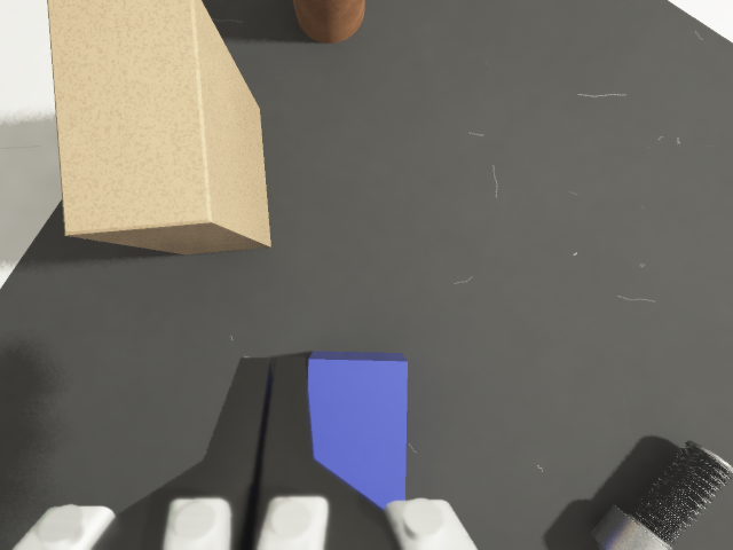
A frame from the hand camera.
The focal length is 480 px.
Out of the block at (x=361, y=419) and the box at (x=155, y=128), closest to the camera is the box.
Relative to the camera, the bolt at (x=668, y=503) sits at a depth of 21 cm.
Going straight from the spot at pixel (x=428, y=107) to the box at (x=155, y=128) covers 14 cm.
In this image, the depth of the spot at pixel (x=436, y=163) is roughly 23 cm.
Relative to the camera, the spot at pixel (x=428, y=107) sits at a depth of 23 cm.
In this image, the depth of the spot at pixel (x=383, y=489) is roughly 20 cm.
The distance from the camera to the spot at pixel (x=430, y=394) is 23 cm.
